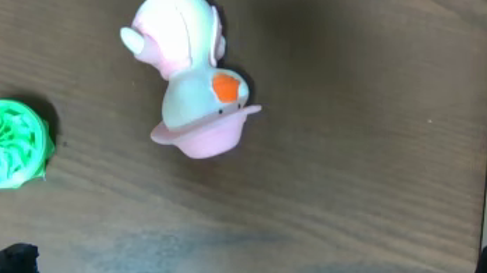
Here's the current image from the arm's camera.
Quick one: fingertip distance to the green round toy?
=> 8.4 inches
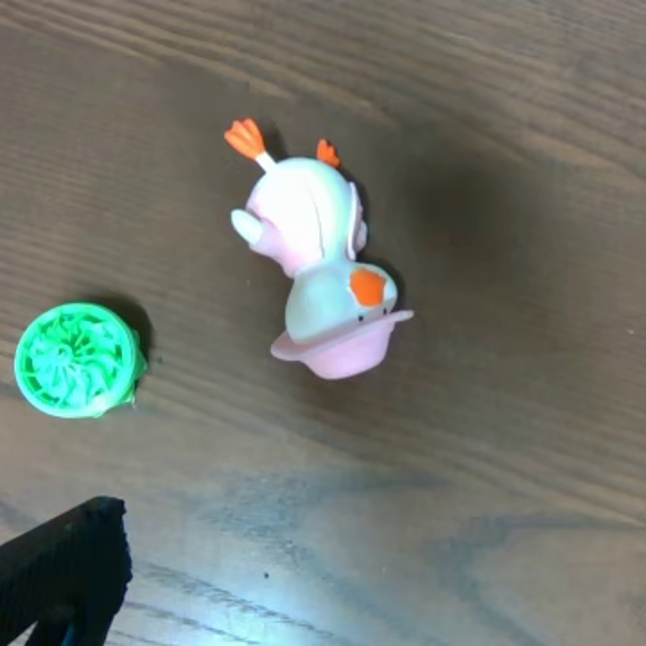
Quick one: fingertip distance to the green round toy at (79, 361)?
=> 8.5 inches
